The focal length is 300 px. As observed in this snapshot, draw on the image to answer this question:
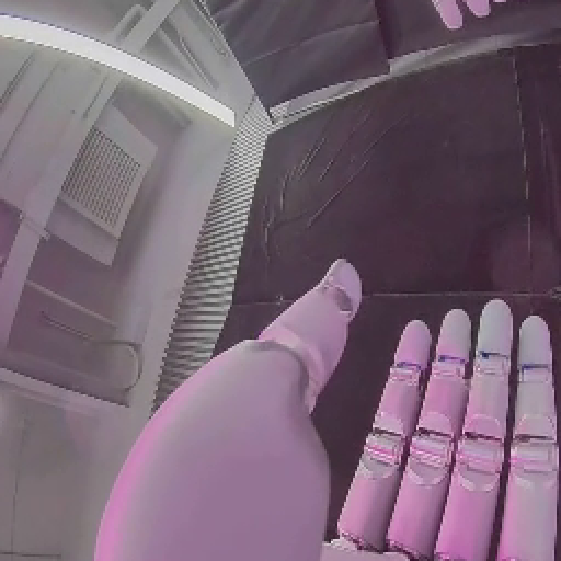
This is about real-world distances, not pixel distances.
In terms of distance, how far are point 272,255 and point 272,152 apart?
1.758 feet

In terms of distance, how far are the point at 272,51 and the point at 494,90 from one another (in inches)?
36.25

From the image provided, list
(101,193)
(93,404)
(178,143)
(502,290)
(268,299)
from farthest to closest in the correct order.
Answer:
(178,143) > (101,193) > (93,404) > (268,299) > (502,290)

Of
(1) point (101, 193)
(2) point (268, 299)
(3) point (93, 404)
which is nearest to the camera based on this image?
(2) point (268, 299)

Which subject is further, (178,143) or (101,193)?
(178,143)

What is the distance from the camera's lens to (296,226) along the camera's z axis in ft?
3.667

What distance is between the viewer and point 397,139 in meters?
0.980

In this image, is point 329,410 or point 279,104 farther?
point 279,104

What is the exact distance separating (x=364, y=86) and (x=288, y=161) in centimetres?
43.0

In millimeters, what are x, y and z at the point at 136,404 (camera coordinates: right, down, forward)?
(-775, 481, 1434)

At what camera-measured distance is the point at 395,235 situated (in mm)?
837

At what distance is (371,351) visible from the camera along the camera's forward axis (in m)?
0.747

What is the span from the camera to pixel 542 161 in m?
0.629

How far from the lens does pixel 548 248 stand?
55.6 cm

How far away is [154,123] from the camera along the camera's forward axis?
2.192m

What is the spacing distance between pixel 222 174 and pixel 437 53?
119.7 cm

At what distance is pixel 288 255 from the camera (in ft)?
3.561

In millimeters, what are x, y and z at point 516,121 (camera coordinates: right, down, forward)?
(689, -445, 719)

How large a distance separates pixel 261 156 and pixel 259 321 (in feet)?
2.546

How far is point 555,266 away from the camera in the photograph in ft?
1.750

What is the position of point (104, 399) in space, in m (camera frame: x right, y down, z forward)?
(-1.056, 0.496, 1.544)

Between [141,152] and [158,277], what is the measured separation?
2.812 ft

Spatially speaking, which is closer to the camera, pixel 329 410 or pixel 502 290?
pixel 502 290
